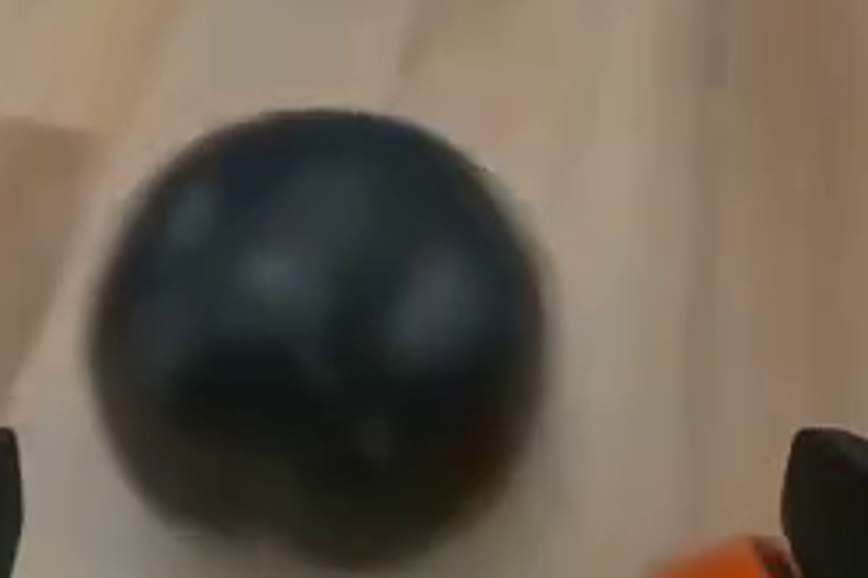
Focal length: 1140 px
How wide should I open the fingers to get around the dark purple wrinkled fruit?
Probably around 53 mm.

